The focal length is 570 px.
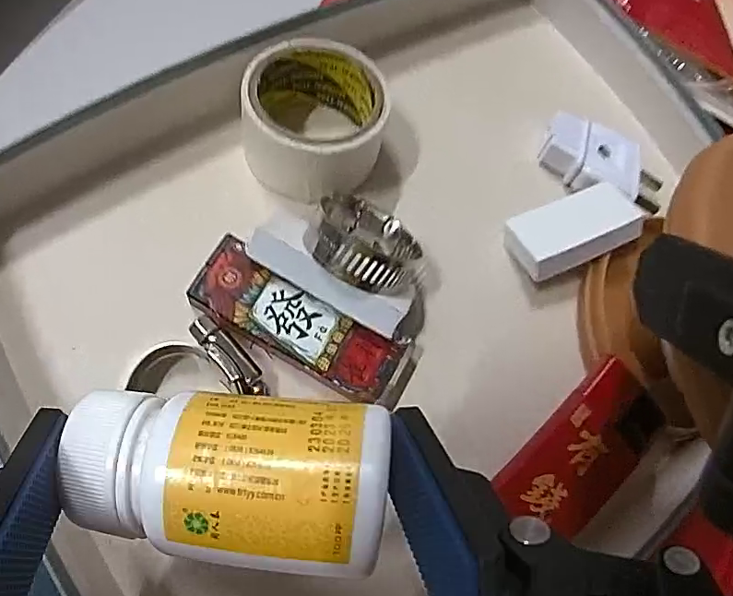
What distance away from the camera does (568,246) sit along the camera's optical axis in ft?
0.591

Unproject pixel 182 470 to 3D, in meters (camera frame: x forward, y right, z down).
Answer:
(0.091, -0.031, 0.030)

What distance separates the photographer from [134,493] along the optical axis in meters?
0.091

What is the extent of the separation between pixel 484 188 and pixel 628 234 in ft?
0.187

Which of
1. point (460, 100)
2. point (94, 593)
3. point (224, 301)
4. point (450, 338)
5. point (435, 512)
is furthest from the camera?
point (460, 100)

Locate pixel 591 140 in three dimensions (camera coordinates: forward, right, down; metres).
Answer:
(0.206, 0.091, -0.059)

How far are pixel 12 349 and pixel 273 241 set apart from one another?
91mm

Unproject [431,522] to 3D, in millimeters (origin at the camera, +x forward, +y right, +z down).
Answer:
(87, 12, 36)

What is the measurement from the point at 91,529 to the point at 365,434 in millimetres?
56

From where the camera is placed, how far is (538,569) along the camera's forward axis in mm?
72

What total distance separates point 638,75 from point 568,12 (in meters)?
0.045

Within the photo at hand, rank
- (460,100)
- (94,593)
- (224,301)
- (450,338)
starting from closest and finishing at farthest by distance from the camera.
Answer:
(94,593) < (224,301) < (450,338) < (460,100)

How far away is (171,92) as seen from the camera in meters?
0.168

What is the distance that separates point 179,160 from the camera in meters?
0.185

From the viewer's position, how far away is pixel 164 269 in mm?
172

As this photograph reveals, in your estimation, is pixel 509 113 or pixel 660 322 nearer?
pixel 660 322

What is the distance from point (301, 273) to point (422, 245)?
0.167 ft

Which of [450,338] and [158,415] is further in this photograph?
[450,338]

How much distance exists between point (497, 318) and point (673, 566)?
0.405ft

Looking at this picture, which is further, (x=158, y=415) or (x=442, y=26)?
(x=442, y=26)

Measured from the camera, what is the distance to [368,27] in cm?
20.3

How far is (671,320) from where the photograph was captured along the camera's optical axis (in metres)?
0.091

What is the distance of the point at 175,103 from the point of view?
0.568 ft
